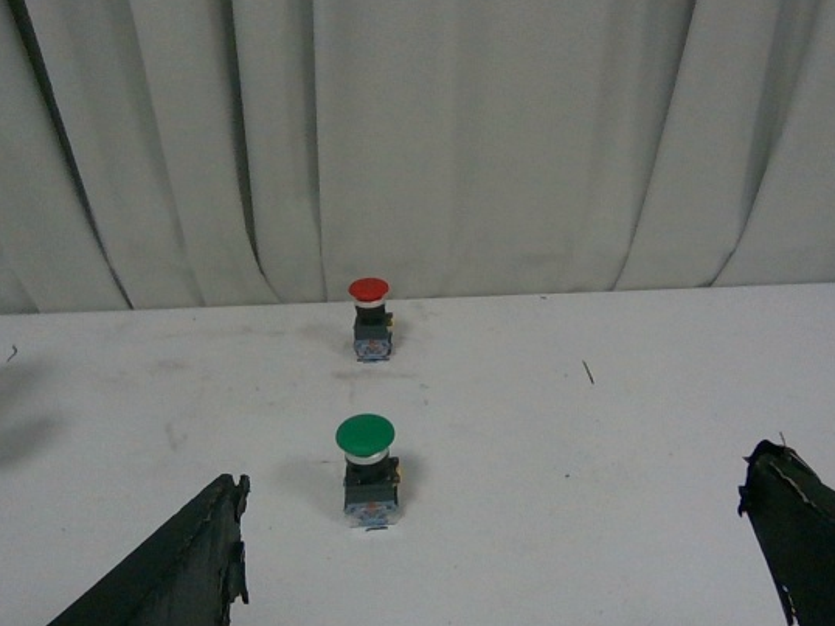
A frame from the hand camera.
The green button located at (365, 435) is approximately 3.7 cm in width.
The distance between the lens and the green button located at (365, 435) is 40.1 cm.
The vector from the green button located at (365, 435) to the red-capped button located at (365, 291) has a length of 20.2 cm.
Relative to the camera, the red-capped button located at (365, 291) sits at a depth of 57.1 cm.
